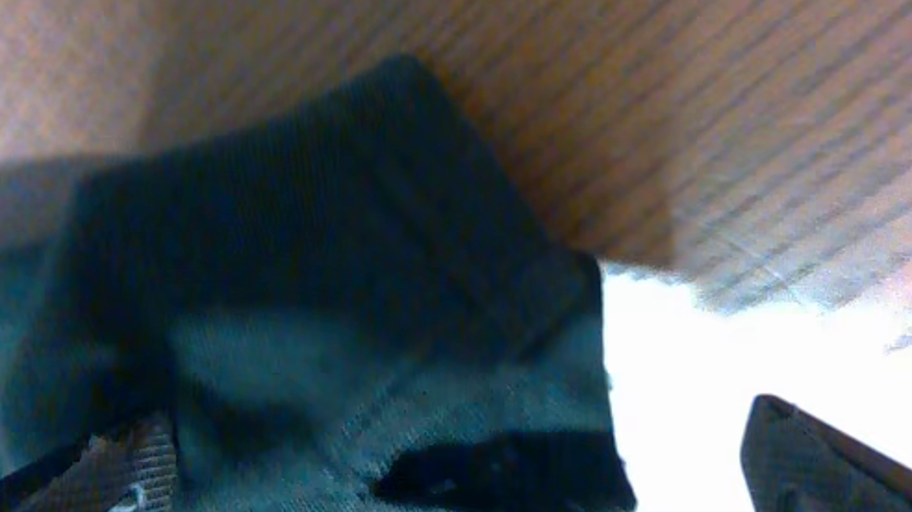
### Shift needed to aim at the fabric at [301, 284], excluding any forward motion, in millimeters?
left: 24mm and up: 24mm

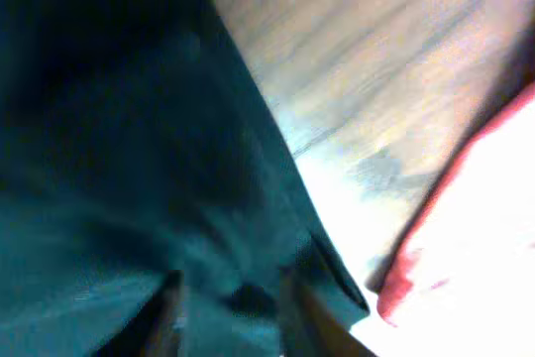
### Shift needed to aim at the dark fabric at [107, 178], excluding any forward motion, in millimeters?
left: 35mm and up: 32mm

